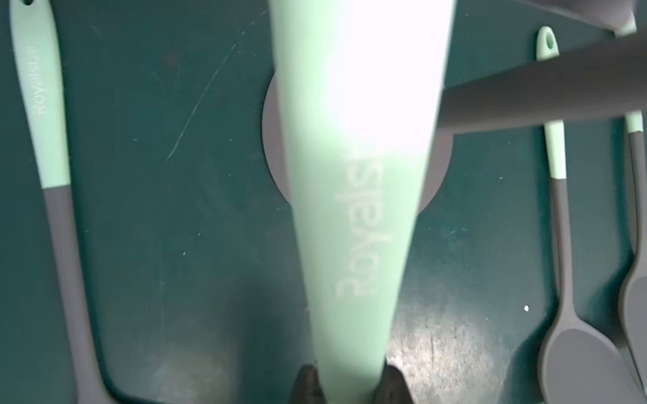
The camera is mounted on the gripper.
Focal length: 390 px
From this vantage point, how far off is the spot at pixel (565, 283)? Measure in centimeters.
I'd estimate 32 centimeters.

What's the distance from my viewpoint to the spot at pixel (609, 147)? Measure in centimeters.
Its depth is about 33 centimeters.

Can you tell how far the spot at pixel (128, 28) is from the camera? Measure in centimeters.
Approximately 23 centimeters.

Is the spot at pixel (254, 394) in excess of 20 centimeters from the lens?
yes

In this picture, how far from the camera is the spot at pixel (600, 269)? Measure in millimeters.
Its depth is about 337 millimeters.

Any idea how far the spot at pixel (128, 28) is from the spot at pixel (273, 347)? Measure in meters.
roughly 0.20 meters

